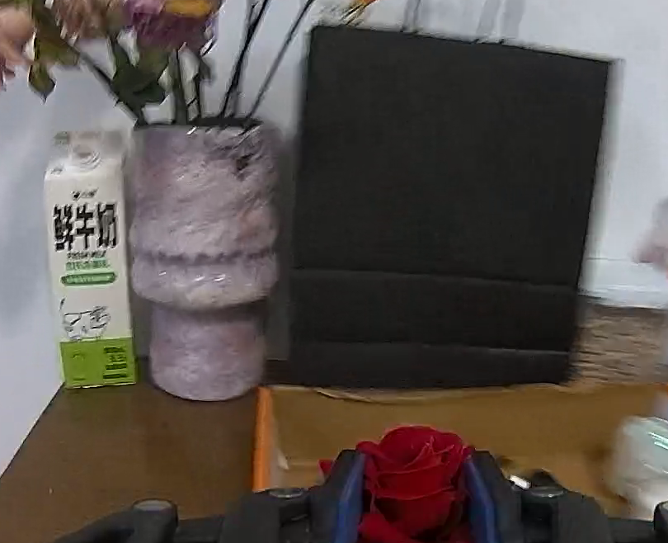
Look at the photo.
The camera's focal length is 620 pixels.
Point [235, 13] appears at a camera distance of 0.53 m.
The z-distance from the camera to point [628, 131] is 0.57 m.
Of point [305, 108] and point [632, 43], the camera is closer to point [305, 108].
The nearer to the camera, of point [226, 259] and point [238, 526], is point [238, 526].
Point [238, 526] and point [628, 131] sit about 0.61 m from each other.
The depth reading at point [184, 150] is 0.46 m.
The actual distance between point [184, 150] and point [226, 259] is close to 0.09 m.
